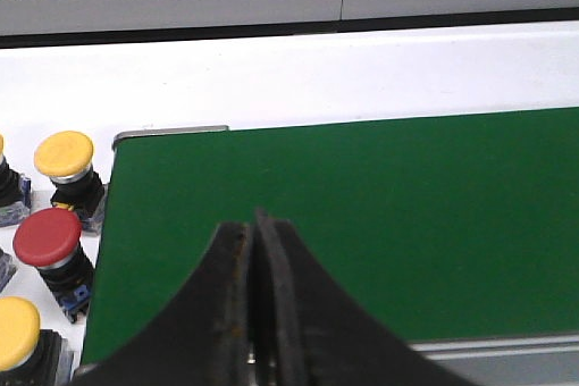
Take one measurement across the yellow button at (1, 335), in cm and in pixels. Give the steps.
True size ~ 3.6 cm
Edge pixels: (1, 299), (1, 370)
Size in the image = 370 - 299 = 71 px
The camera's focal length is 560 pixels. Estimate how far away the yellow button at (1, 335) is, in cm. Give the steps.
Distance = focal length * true size / size in the image = 560 * 3.6 / 71 = 28.4 cm
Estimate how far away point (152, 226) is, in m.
0.330
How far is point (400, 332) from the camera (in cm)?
28.2
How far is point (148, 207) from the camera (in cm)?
33.9
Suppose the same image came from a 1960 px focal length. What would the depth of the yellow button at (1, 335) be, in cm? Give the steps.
Distance = focal length * true size / size in the image = 1960 * 3.6 / 71 = 99.4 cm
